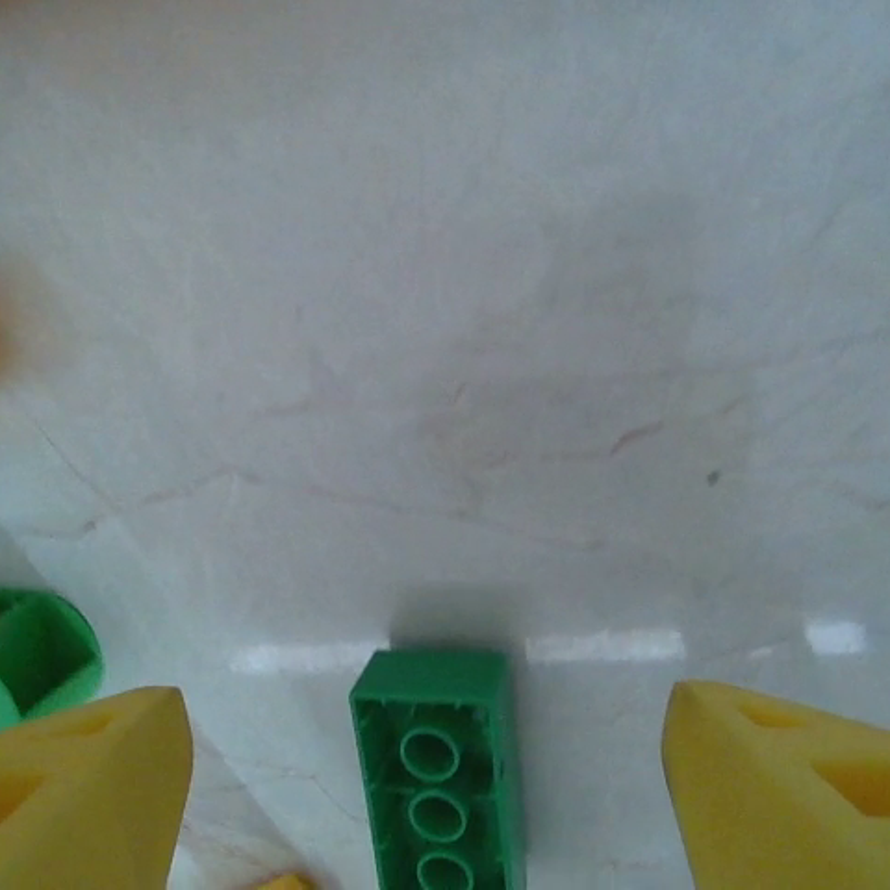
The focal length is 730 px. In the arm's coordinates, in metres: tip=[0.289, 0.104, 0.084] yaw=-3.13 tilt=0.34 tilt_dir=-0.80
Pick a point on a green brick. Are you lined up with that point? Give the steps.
Green brick: pixel (431, 709)
Where the gripper would land: (499, 536)
Error right in the picture: about -0.012 m
Error up in the picture: about -0.035 m
Picture right, in the arm's axes = (cos(yaw), sin(yaw)) = (cos(-3.13), sin(-3.13)) = (-1.000, -0.012)
Picture up, in the arm's axes = (-sin(yaw), cos(yaw)) = (0.012, -1.000)
Move = error right * picture right + error up * picture up = -0.012 * (-1.000, -0.012) + (-0.035) * (0.012, -1.000) = (0.012, 0.035) m
Target = tip + move = (0.289, 0.104) + (0.012, 0.035) = (0.301, 0.139) m
Distance to move = sqrt(0.012^2 + 0.035^2) = 0.037 m
Lined up (within 0.02 m)? 0.037 >= 0.02, so no
